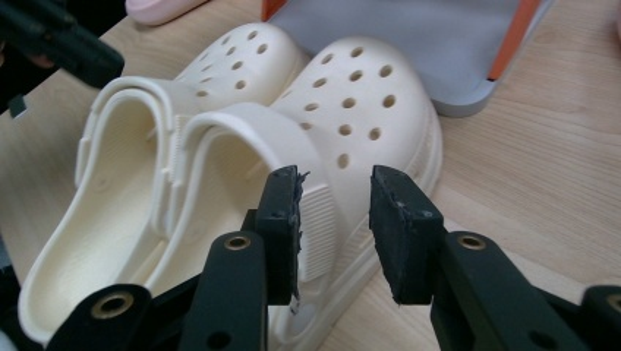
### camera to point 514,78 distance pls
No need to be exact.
9 in

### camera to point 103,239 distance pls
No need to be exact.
9 in

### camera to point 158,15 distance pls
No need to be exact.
16 in

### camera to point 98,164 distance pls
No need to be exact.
8 in

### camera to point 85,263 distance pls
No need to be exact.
8 in

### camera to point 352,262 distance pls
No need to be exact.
7 in

